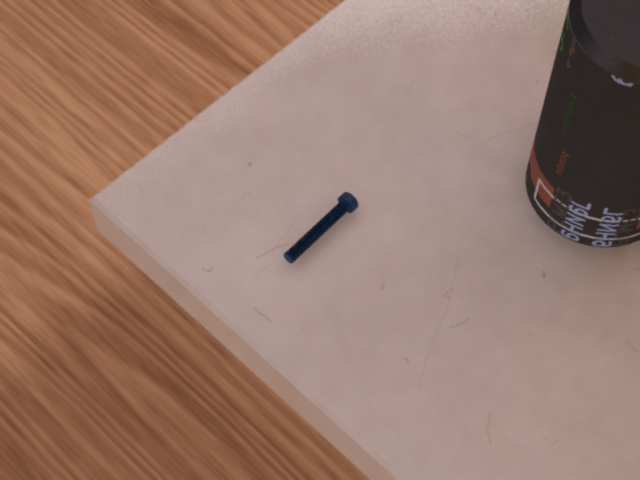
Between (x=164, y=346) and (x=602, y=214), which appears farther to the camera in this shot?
(x=164, y=346)

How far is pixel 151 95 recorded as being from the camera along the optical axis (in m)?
1.40

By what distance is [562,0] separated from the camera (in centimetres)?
62.6

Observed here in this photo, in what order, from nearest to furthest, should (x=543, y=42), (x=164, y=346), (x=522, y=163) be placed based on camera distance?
(x=522, y=163)
(x=543, y=42)
(x=164, y=346)

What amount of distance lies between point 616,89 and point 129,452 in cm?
81.7

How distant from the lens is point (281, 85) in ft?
1.96

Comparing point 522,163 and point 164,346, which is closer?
point 522,163

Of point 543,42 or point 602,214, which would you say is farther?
point 543,42

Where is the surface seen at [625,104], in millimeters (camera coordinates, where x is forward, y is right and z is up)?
(461, 114, 51)

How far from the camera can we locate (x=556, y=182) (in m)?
0.52

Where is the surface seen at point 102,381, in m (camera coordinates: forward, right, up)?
(1.213, -0.214, -0.139)

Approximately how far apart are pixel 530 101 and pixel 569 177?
0.290 feet

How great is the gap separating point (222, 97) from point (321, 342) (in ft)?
0.46

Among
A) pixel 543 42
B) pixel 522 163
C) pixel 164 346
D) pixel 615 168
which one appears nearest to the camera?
pixel 615 168

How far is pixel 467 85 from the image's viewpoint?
1.961ft

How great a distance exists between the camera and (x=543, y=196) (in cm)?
54.1

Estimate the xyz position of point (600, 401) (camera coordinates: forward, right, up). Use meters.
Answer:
(0.512, 0.117, -0.067)

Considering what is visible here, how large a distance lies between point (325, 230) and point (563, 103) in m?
0.12

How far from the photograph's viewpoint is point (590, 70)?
460 mm

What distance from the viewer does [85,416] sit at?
1.19m

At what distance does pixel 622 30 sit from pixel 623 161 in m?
0.06

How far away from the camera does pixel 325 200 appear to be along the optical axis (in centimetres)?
56.3

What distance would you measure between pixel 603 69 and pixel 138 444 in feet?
2.69
